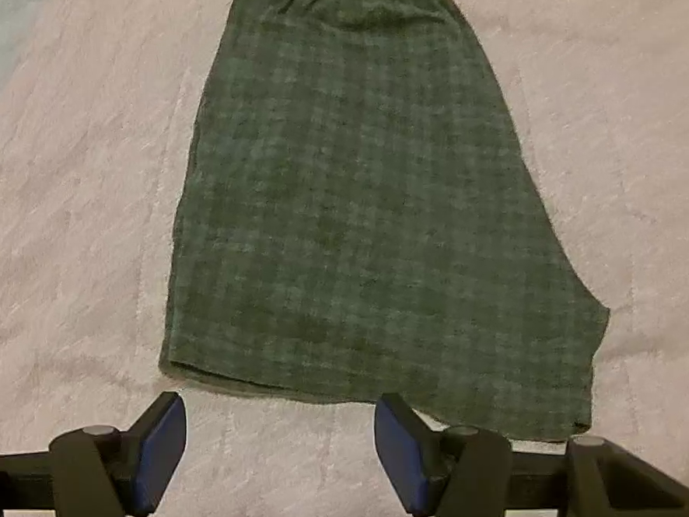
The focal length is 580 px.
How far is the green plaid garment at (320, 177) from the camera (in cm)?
40.4
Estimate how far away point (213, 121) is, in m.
0.405
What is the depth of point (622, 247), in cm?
36.3
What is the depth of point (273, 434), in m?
0.344
